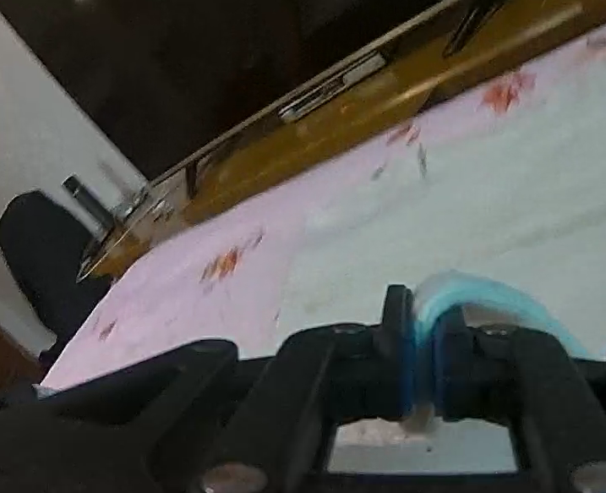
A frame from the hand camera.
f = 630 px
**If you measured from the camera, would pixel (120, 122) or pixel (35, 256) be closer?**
pixel (120, 122)

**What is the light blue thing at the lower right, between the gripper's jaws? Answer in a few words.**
A curved, soft-looking light blue item

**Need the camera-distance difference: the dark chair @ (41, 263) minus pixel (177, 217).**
1.02 m

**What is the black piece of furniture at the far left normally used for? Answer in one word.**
Sitting

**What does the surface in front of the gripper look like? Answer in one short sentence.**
It is covered with a pale pink and white cloth with orange-red flower patterns.

